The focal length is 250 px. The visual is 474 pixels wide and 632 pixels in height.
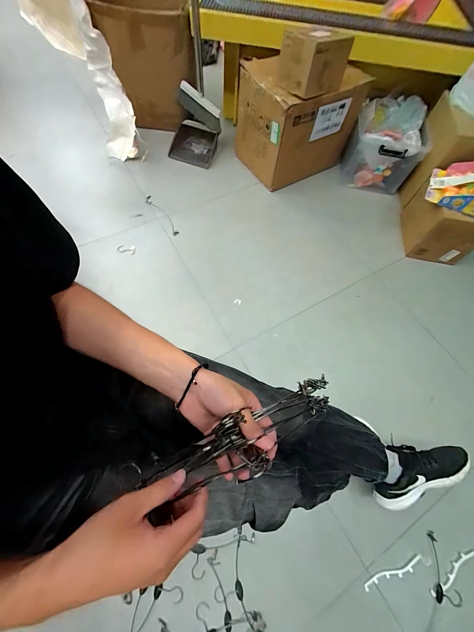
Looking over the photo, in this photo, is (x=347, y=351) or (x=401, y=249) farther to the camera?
(x=401, y=249)

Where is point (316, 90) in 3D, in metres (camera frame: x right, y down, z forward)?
(0.328, -0.930, 1.046)

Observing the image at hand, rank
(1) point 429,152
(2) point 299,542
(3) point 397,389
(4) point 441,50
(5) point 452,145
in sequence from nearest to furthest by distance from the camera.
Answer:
(2) point 299,542
(3) point 397,389
(5) point 452,145
(1) point 429,152
(4) point 441,50

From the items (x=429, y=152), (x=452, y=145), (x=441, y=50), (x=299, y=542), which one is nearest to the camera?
(x=299, y=542)

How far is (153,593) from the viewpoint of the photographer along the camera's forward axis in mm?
690

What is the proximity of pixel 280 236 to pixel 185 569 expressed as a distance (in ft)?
4.65

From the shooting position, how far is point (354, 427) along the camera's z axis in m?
0.71

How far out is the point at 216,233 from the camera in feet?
4.76

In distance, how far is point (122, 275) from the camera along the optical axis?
107.6 centimetres

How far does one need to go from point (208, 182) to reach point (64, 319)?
131.4 centimetres

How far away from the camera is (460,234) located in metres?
1.09

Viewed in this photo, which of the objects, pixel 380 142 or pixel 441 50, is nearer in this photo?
pixel 380 142

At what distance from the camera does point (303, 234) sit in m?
1.39

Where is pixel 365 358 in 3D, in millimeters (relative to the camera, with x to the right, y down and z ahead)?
(524, 174, 1033)

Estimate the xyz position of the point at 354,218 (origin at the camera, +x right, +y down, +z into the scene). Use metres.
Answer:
(0.635, -0.531, 1.376)

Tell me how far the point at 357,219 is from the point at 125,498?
60.08 inches

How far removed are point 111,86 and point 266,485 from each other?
1752mm

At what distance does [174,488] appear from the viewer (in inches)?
11.04

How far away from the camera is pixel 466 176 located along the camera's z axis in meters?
1.08

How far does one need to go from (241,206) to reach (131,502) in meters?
1.41

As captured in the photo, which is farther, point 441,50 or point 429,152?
point 441,50

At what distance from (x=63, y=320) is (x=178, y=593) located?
2.732 feet

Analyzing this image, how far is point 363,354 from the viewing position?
40.92 inches
